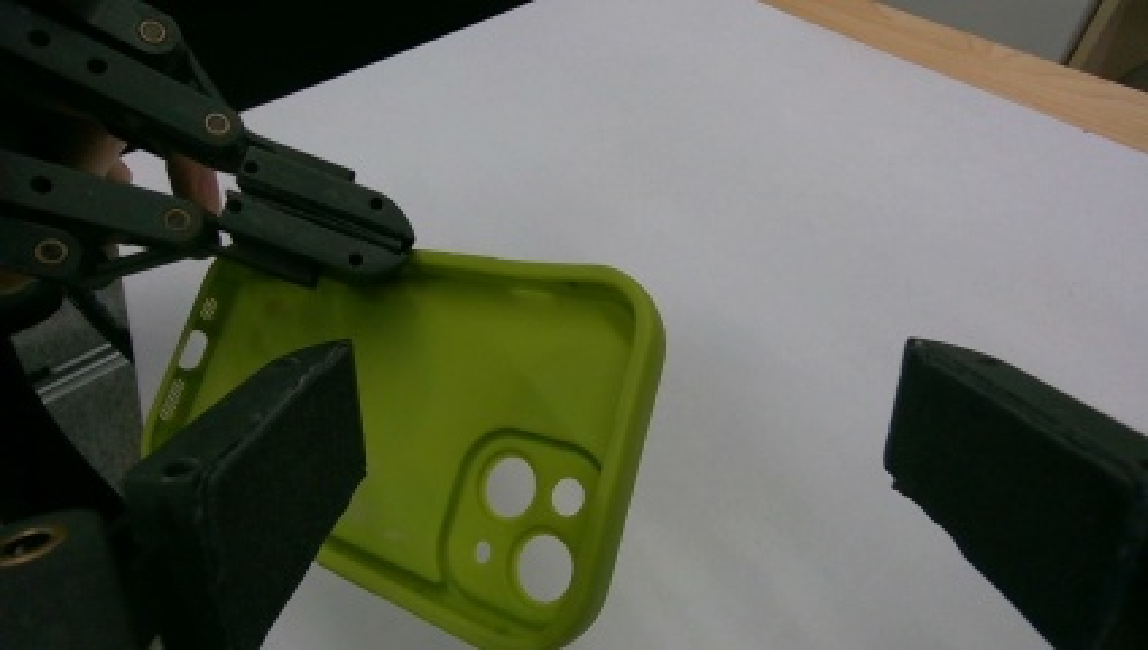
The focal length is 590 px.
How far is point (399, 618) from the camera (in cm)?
20.7
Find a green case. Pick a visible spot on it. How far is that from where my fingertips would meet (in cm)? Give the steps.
Where the fingertips would meet: at (619, 358), depth ≈ 11.2 cm
Green case: at (513, 348), depth ≈ 12.9 cm
Forward = object depth - fingertip depth = 12.9 - 11.2 = 1.7 cm
Right of the fingertips ≈ -2.2 cm
Down from the fingertips ≈ -0.1 cm
Total distance = √(forward² + right² + down²) = √(1.7² + (-2.2)² + (-0.1)²) = 2.8 cm
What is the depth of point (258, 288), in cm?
17.6
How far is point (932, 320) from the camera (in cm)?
25.8
